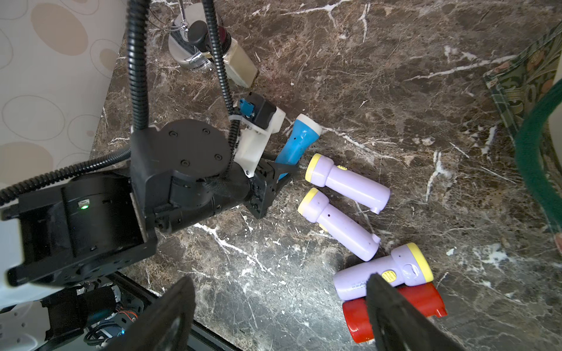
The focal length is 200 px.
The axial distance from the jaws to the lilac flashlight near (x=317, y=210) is 17.7 centimetres.
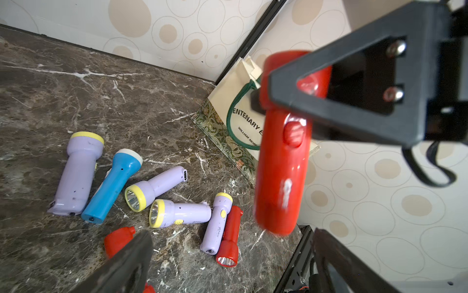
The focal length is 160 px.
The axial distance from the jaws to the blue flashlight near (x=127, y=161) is 18.8 centimetres.
